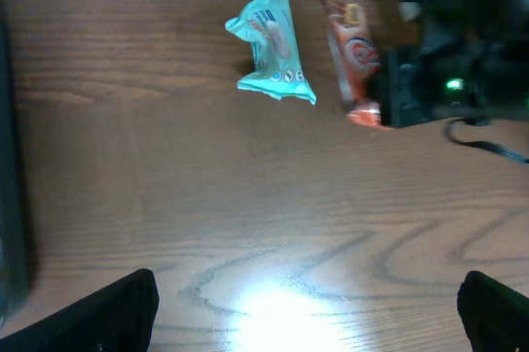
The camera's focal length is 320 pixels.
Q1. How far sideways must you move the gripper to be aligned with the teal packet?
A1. Left: 43 millimetres.

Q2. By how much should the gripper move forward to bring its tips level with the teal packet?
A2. 280 millimetres.

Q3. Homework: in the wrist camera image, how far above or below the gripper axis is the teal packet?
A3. Up: 67 millimetres.

